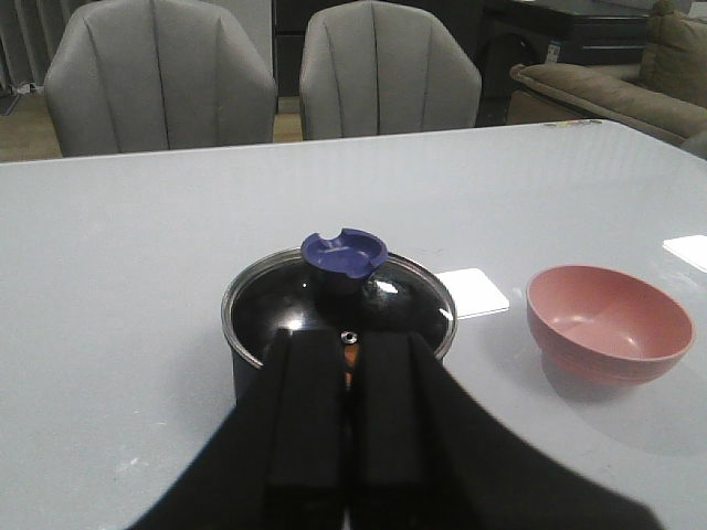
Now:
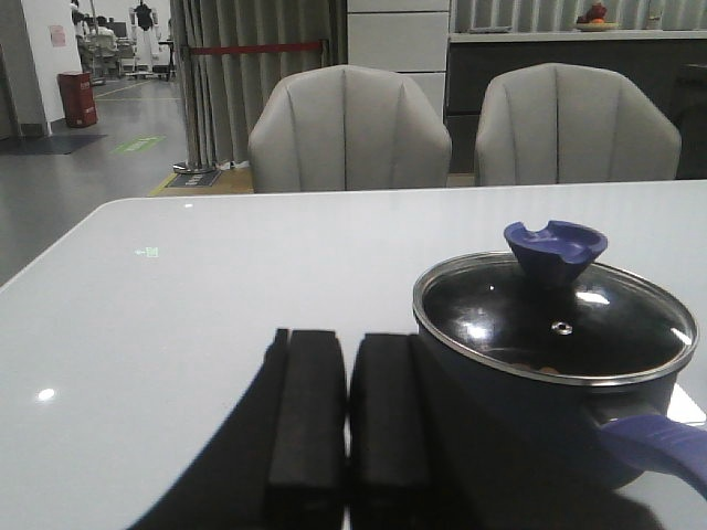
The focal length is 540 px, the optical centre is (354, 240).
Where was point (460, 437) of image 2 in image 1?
on the gripper
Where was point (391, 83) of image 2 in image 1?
[207, 16]
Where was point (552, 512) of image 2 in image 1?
on the gripper
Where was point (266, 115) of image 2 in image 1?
[63, 51]
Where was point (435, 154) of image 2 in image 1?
[260, 96]
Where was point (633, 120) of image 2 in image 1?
[442, 62]
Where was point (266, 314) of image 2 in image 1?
[79, 314]
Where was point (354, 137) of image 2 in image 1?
[171, 76]
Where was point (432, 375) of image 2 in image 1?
on the gripper
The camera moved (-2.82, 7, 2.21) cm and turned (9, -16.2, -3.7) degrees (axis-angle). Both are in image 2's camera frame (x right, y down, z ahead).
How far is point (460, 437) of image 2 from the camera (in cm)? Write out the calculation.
Match in image 1: it moves with the camera, so can't triangulate
Depth by eye ~ 7.5 cm
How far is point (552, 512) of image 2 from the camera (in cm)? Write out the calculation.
Match in image 1: it moves with the camera, so can't triangulate
Depth by eye ~ 6.0 cm
